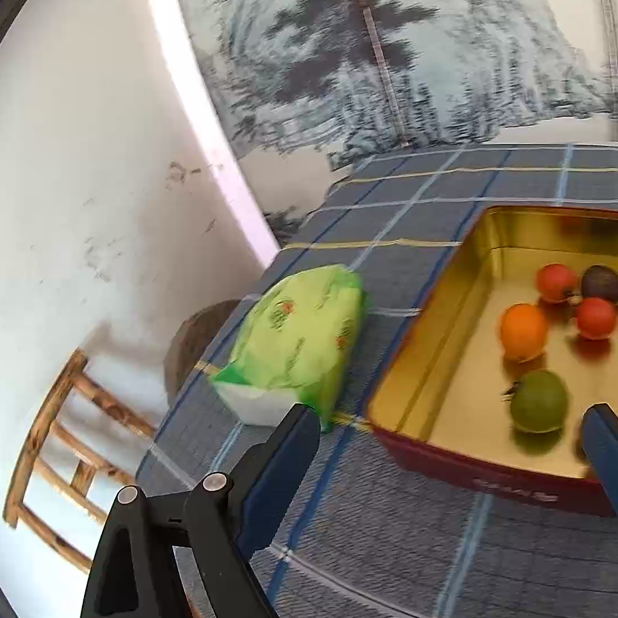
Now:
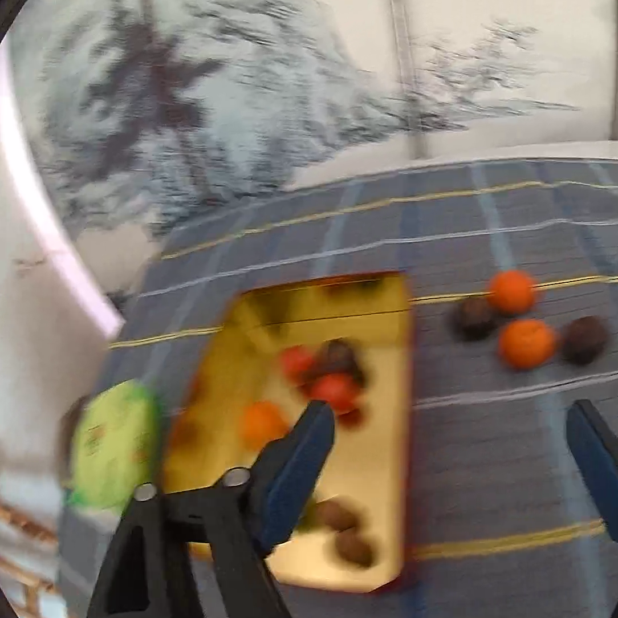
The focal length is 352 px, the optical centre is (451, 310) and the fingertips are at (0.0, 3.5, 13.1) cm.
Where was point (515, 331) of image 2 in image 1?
out of view
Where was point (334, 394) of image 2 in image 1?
[602, 316]
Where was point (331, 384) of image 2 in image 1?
[598, 307]
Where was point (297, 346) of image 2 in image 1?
[560, 265]
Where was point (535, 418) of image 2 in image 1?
out of view
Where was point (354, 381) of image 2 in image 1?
[615, 309]
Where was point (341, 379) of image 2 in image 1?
[606, 305]
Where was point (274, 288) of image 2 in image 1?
[531, 208]
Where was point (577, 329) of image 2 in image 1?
out of view
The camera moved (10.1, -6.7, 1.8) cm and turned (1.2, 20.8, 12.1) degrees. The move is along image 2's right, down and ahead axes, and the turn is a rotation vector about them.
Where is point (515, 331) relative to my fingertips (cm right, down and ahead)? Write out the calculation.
In image 1: out of view, so can't triangulate
Depth by eye ~ 25.7 cm
Right of the camera = (x - centre x) * depth / focal length = (515 - 451) * 25.7 / 352 = 4.7 cm
Down from the camera = (y - centre y) * depth / focal length = (331 - 310) * 25.7 / 352 = 1.5 cm
From the fingertips = (right, down, depth) - fingertips = (4.7, 1.5, 25.7) - (0.0, 3.5, 13.1) = (4.7, -2.0, 12.6) cm
Between the fingers? no
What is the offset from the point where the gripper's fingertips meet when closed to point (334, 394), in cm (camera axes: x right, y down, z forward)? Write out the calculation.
In image 1: (602, 316)
Lens distortion: too large to triangulate
Depth by eye ~ 23.1 cm
Right of the camera ~ -8.1 cm
Down from the camera ~ 5.9 cm
From the fingertips = (right, down, depth) - fingertips = (-8.1, 5.9, 23.1) - (0.0, 3.5, 13.1) = (-8.1, 2.4, 10.0) cm
Between the fingers? no
